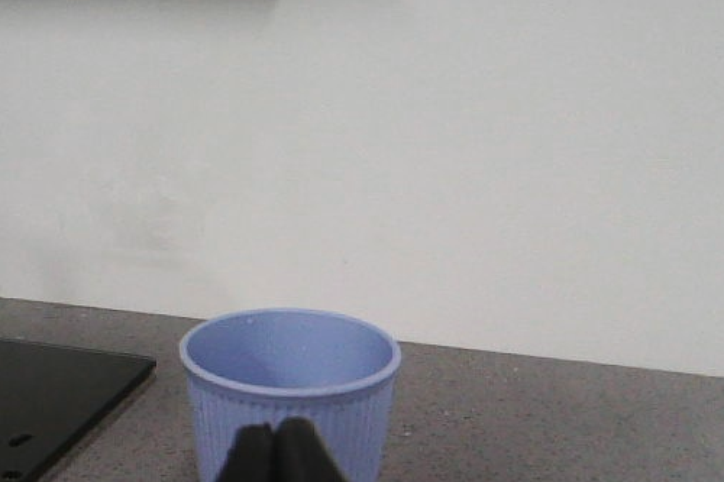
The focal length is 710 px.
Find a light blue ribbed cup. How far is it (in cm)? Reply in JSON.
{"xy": [264, 365], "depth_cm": 30.4}
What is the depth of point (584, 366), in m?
0.513
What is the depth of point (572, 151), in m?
0.496
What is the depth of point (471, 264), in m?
0.532
